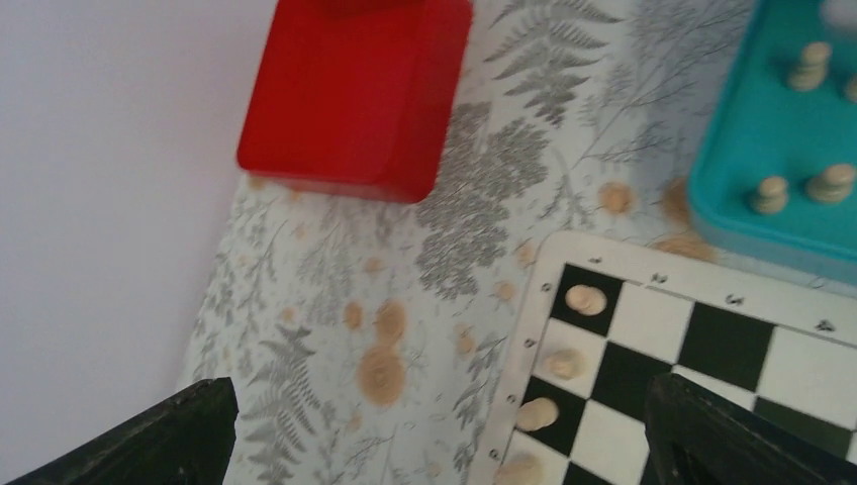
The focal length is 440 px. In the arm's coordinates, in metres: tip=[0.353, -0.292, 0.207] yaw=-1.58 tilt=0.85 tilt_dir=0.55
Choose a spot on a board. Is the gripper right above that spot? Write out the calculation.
Board: at (754, 333)
Spot straight below the gripper: (613, 371)
Gap right in the image ≈ 0.071 m
Gap up in the image ≈ 0.019 m
Image right, in the arm's axes = (cos(yaw), sin(yaw)) = (cos(-1.58), sin(-1.58)) = (-0.009, -1.000)
Image up, in the arm's axes = (-sin(yaw), cos(yaw)) = (1.000, -0.009)
Move = gap right * image right + gap up * image up = 0.071 * (-0.009, -1.000) + 0.019 * (1.000, -0.009) = (0.018, -0.071) m
Target = tip + move = (0.353, -0.292) + (0.018, -0.071) = (0.371, -0.363) m
Length of the move = sqrt(0.018^2 + (-0.071)^2) = 0.073 m
Lined up (within 0.02 m)? 0.073 >= 0.02, so no
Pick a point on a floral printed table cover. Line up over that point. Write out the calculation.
Floral printed table cover: at (358, 313)
Spot straight below the gripper: (613, 371)
Gap right in the image ≈ -0.195 m
Gap up in the image ≈ 0.045 m
Image right, in the arm's axes = (cos(yaw), sin(yaw)) = (cos(-1.58), sin(-1.58)) = (-0.009, -1.000)
Image up, in the arm's axes = (-sin(yaw), cos(yaw)) = (1.000, -0.009)
Move = gap right * image right + gap up * image up = -0.195 * (-0.009, -1.000) + 0.045 * (1.000, -0.009) = (0.047, 0.195) m
Target = tip + move = (0.353, -0.292) + (0.047, 0.195) = (0.400, -0.097) m
Length of the move = sqrt(0.047^2 + 0.195^2) = 0.201 m
Already lined up (within 0.02 m)? 0.201 >= 0.02, so no
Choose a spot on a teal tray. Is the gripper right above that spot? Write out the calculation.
Teal tray: at (780, 133)
Spot straight below the gripper: (613, 371)
Gap right in the image ≈ 0.099 m
Gap up in the image ≈ 0.123 m
Image right, in the arm's axes = (cos(yaw), sin(yaw)) = (cos(-1.58), sin(-1.58)) = (-0.009, -1.000)
Image up, in the arm's axes = (-sin(yaw), cos(yaw)) = (1.000, -0.009)
Move = gap right * image right + gap up * image up = 0.099 * (-0.009, -1.000) + 0.123 * (1.000, -0.009) = (0.122, -0.100) m
Target = tip + move = (0.353, -0.292) + (0.122, -0.100) = (0.475, -0.392) m
Length of the move = sqrt(0.122^2 + (-0.100)^2) = 0.158 m
Lined up (within 0.02 m)? 0.158 >= 0.02, so no
